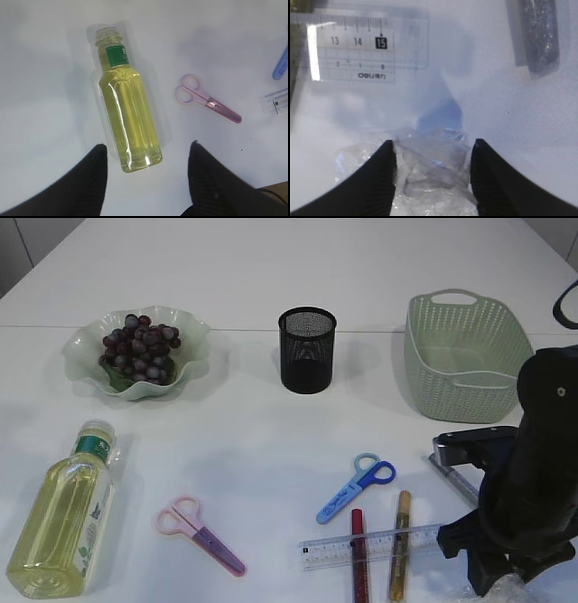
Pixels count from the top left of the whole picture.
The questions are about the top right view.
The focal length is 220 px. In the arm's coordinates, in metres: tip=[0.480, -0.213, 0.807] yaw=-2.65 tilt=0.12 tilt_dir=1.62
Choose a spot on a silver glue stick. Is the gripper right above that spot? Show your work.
Silver glue stick: at (540, 36)
Going straight down, the gripper lands at: (432, 145)
Gap right in the image ≈ 0.046 m
Gap up in the image ≈ 0.058 m
Image right, in the arm's axes = (cos(yaw), sin(yaw)) = (cos(-2.65), sin(-2.65)) = (-0.882, -0.472)
Image up, in the arm's axes = (-sin(yaw), cos(yaw)) = (0.472, -0.882)
Move = gap right * image right + gap up * image up = 0.046 * (-0.882, -0.472) + 0.058 * (0.472, -0.882) = (-0.013, -0.073) m
Goal = tip + move = (0.480, -0.213) + (-0.013, -0.073) = (0.467, -0.286) m
Length of the move = sqrt((-0.013)^2 + (-0.073)^2) = 0.074 m
Lined up (within 0.02 m)? 0.074 >= 0.02, so no
